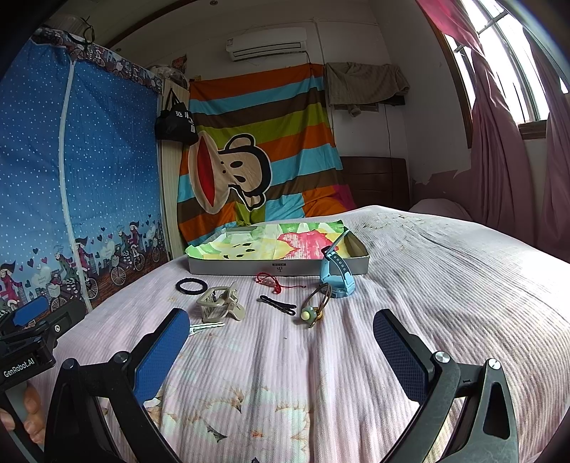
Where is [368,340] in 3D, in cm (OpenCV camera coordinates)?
(9.9, 10.4, 21.9)

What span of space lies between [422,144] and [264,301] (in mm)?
1859

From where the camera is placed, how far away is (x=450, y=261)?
0.30 metres

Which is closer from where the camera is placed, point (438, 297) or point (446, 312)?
point (446, 312)

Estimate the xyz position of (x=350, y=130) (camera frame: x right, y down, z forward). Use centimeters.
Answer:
(61.8, -104.6, 167.8)

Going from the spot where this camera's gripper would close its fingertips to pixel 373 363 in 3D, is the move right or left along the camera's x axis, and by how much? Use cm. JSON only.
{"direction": "right", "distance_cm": 9.2}

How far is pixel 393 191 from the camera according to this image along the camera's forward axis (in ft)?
5.59

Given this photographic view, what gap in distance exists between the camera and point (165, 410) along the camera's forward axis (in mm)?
127

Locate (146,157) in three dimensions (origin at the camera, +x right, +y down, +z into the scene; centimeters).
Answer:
(-79.7, -53.7, 103.9)

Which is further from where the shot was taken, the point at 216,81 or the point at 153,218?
the point at 216,81

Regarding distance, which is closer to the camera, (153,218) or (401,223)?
(401,223)

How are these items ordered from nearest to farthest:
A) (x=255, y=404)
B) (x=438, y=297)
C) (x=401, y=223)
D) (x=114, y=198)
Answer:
1. (x=255, y=404)
2. (x=438, y=297)
3. (x=401, y=223)
4. (x=114, y=198)

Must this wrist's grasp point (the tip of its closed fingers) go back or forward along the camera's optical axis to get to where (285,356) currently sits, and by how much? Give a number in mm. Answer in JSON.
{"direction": "forward", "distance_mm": 74}

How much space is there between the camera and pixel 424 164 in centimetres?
141.4

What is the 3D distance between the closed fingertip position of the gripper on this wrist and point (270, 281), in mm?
244

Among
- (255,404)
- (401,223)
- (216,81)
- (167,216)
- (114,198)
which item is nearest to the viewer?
(255,404)

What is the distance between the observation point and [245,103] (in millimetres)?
1590

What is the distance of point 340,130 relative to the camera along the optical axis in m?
1.69

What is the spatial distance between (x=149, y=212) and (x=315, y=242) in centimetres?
102.2

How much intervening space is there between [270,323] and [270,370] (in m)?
0.08

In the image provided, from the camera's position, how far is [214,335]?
0.23 m

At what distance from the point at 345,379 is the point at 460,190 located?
1419 mm

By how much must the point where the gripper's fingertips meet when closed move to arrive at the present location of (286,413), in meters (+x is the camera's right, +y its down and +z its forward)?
(0.003, 0.096, 0.010)

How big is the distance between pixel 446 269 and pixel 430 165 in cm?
153.1

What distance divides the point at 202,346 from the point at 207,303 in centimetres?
5.9

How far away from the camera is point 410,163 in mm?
1627

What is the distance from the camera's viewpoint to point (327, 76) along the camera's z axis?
4.903 ft
